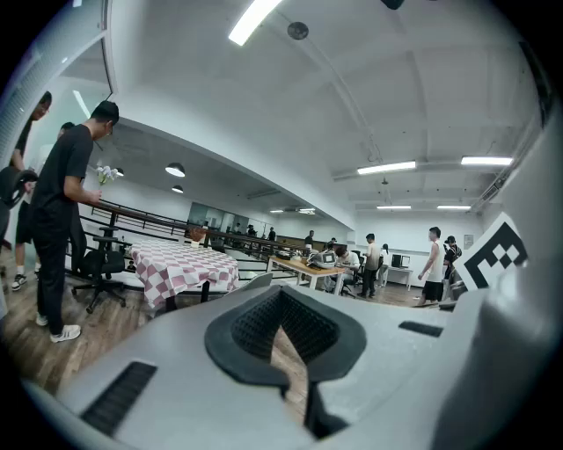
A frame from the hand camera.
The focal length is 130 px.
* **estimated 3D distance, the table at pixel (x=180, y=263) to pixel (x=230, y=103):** 2.65m
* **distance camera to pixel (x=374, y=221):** 5.48m
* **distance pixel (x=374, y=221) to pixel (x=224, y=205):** 7.29m
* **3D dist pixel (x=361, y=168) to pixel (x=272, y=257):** 2.57m
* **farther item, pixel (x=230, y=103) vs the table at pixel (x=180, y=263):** Pixel (x=230, y=103)
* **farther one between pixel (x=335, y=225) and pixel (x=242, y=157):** Pixel (x=335, y=225)
